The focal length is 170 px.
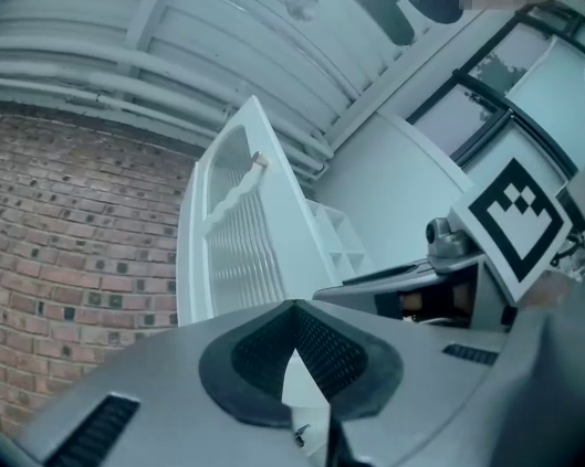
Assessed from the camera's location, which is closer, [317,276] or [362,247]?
[317,276]

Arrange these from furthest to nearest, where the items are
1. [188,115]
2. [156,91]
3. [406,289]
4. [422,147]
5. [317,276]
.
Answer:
1. [422,147]
2. [188,115]
3. [156,91]
4. [317,276]
5. [406,289]

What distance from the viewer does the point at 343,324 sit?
0.254 ft

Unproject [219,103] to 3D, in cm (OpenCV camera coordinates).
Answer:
(-49.6, -87.3, 87.8)

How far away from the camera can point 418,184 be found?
3.384 ft

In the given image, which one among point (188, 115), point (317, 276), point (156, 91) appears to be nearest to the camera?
point (317, 276)

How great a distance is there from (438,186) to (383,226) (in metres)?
0.511

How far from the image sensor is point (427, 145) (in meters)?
0.960

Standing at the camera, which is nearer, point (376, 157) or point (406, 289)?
point (406, 289)

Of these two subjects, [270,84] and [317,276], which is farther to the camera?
[270,84]

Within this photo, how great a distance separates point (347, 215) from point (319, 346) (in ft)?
4.879

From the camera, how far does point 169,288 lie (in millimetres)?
509

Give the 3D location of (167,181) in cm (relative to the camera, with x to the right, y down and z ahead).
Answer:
(-64.3, -25.7, 71.2)

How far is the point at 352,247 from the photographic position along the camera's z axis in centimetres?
105.3

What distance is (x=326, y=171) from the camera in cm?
168.4

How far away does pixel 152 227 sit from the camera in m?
0.564

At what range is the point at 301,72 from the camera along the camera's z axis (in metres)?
1.001

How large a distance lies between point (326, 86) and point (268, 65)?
0.555 meters

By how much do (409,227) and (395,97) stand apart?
121.9 centimetres

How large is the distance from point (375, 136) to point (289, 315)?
169.3 centimetres

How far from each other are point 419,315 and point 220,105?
51.82 inches

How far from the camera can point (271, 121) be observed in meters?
0.974

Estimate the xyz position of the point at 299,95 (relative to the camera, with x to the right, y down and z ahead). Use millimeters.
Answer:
(60, -1194, 1171)
